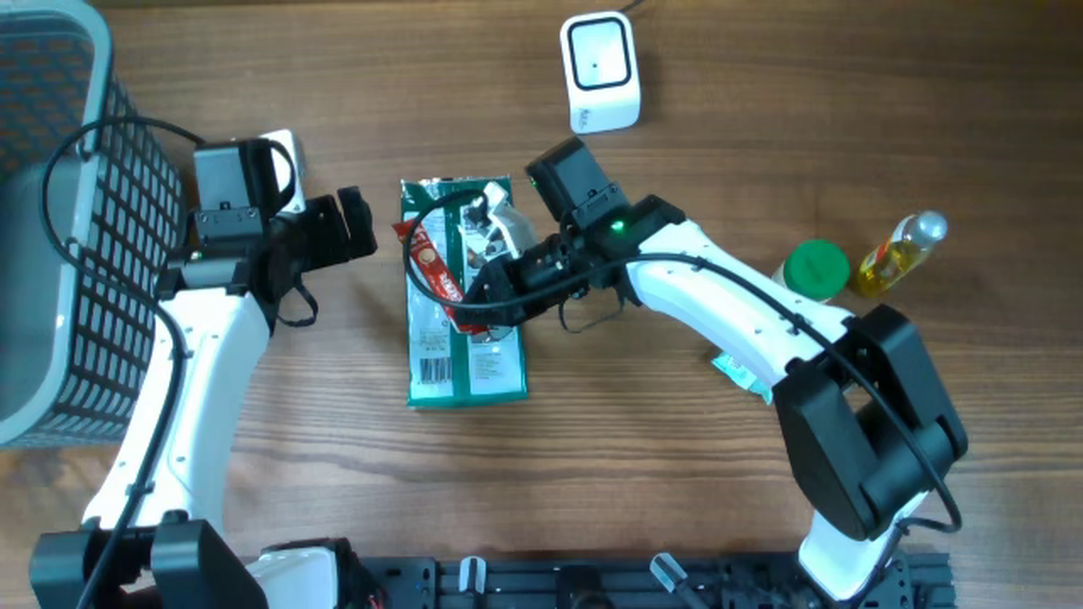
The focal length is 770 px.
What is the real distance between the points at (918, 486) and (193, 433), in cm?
44.3
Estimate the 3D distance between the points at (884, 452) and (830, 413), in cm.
5.5
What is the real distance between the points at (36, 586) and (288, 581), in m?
0.21
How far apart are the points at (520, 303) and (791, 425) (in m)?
0.30
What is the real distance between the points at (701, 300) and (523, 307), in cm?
21.1
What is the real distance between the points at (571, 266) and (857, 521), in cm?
33.5
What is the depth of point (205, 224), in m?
0.60
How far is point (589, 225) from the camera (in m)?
0.67
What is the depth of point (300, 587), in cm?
61.5
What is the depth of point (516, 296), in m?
0.71
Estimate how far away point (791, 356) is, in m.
0.48
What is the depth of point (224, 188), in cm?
59.4
